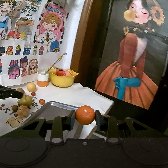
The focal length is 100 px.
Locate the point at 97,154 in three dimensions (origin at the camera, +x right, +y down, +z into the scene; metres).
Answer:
(0.007, 0.038, 0.041)

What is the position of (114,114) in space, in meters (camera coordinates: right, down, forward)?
(0.322, 0.320, 0.950)

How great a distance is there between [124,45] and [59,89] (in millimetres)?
665

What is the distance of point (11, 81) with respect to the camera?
446mm

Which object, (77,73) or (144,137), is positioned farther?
(77,73)

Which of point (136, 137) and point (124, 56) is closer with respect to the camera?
point (136, 137)

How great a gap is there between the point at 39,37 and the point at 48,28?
93 millimetres

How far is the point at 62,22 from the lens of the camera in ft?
2.059

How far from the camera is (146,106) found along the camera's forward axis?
77.9 cm

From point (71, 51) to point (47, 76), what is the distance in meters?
0.313

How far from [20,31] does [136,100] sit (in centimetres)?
105.8

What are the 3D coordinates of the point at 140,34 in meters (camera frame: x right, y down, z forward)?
(0.503, -0.449, 0.675)

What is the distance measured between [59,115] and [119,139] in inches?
14.98

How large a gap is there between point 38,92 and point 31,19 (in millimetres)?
456

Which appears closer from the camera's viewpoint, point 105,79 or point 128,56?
point 128,56

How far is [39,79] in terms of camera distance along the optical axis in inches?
23.48

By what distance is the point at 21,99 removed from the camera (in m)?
0.362

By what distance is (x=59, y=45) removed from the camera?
2.311ft

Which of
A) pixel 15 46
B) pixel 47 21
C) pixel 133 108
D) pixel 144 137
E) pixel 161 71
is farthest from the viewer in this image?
pixel 133 108

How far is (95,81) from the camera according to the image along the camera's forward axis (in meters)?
0.975

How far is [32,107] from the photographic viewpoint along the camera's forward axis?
39.8 centimetres

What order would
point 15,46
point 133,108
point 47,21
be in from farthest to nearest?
1. point 133,108
2. point 47,21
3. point 15,46

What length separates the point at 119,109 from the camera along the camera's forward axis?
0.912 m
